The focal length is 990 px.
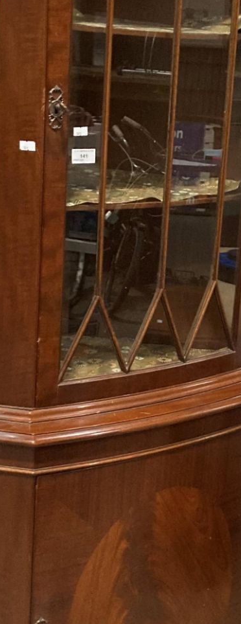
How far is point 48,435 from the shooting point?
1567mm

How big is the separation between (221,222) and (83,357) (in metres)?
0.35

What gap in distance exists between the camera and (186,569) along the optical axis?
71.5 inches

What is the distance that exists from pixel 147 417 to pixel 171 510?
0.21 m

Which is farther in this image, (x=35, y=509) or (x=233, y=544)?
(x=233, y=544)

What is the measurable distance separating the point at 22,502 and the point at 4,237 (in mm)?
432

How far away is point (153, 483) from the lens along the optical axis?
67.6 inches

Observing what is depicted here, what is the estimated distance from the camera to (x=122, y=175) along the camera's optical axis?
1.61 m

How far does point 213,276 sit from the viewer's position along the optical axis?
5.76 feet

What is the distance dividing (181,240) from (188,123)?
20 centimetres

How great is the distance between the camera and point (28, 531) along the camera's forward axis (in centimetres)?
162

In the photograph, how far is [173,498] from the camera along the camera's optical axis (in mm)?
1756

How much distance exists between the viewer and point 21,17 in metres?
1.42

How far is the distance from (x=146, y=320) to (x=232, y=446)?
0.32m

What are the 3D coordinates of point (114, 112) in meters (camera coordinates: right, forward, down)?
(-0.01, 1.56, -0.32)

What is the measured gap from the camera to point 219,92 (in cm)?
167

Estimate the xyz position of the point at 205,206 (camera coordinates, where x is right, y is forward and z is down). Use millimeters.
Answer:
(149, 1717, -184)

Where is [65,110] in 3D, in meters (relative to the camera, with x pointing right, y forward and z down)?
(-0.08, 1.47, -0.30)

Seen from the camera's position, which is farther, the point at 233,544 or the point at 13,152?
the point at 233,544

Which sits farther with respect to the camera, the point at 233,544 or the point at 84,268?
the point at 233,544

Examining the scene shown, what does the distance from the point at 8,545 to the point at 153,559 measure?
280mm
